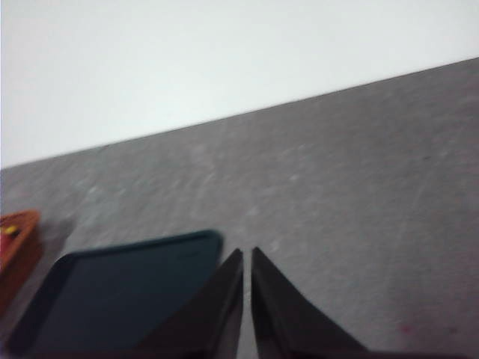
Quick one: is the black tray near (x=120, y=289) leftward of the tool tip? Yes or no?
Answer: Yes
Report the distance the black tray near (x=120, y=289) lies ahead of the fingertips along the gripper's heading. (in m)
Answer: 0.254 m
